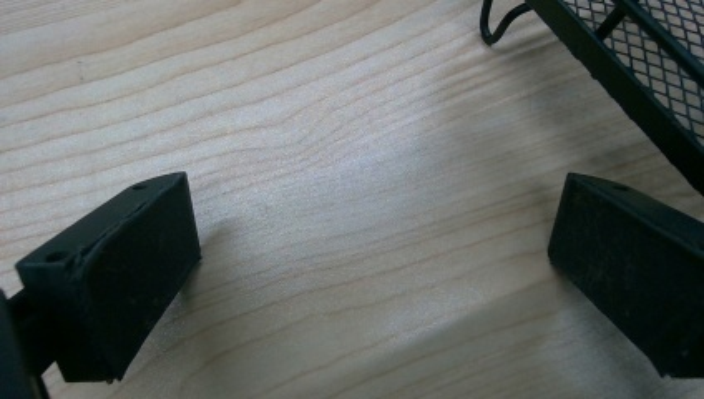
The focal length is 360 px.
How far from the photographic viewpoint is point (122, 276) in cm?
6.5

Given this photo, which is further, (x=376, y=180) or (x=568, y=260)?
(x=376, y=180)

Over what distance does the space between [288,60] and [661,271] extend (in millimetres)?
127

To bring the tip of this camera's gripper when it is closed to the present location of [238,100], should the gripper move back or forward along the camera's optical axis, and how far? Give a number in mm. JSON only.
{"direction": "forward", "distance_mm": 24}

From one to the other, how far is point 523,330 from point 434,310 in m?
0.029

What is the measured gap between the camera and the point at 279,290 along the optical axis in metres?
0.113

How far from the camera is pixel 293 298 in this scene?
0.112m

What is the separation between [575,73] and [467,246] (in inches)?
3.33

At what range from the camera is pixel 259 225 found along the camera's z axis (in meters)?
0.119

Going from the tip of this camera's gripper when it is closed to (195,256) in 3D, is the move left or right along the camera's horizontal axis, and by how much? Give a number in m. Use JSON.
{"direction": "left", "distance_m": 0.043}

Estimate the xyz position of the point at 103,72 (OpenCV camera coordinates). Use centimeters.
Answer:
(-9.2, -4.7, 13.2)

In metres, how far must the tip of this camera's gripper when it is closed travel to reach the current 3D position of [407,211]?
0.022

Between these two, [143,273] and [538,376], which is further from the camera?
[538,376]

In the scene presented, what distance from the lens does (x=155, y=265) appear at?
0.240 ft

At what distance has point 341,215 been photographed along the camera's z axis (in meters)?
0.121

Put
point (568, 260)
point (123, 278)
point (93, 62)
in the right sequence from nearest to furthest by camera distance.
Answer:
point (123, 278) → point (568, 260) → point (93, 62)

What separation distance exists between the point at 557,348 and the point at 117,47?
18.5 cm

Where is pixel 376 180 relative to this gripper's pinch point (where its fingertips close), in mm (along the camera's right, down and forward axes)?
(4, -2, 17)

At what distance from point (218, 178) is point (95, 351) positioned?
7.2 centimetres

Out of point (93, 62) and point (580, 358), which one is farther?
point (93, 62)

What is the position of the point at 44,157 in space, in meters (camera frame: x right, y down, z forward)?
(-0.104, -0.014, 0.121)

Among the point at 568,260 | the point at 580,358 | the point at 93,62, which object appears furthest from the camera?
the point at 93,62

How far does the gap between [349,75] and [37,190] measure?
114mm

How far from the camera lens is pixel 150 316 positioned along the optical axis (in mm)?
71

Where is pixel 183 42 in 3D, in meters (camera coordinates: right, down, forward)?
(-0.065, -0.060, 0.138)

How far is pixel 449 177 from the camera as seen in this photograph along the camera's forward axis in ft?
0.413

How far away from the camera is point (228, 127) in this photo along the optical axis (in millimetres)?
128
